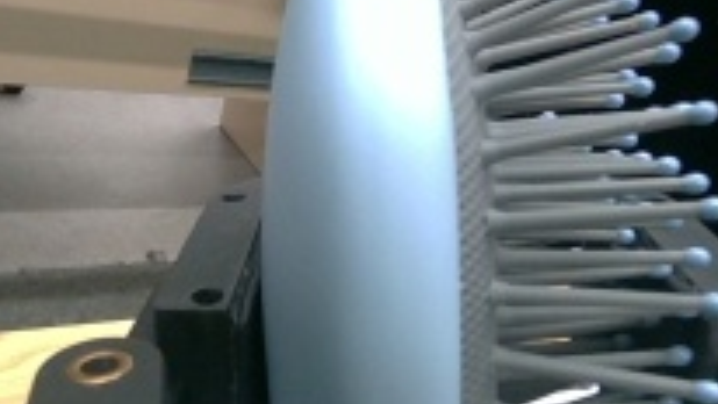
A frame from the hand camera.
Prompt: Which of the spot at pixel (217,19) and the spot at pixel (353,249) is the camera farther from?
Response: The spot at pixel (217,19).

Prompt: Am I right that the spot at pixel (210,165) is closer to the camera than the spot at pixel (120,210), or not?
Response: No.

Prompt: Depth comparison between the spot at pixel (109,311) and the spot at pixel (308,224): which is farther?
Response: The spot at pixel (109,311).

Prompt: Could you tell me how far apart the spot at pixel (120,210) and the spot at pixel (109,311) really are? A rough figure will do.
Response: About 0.3 meters.

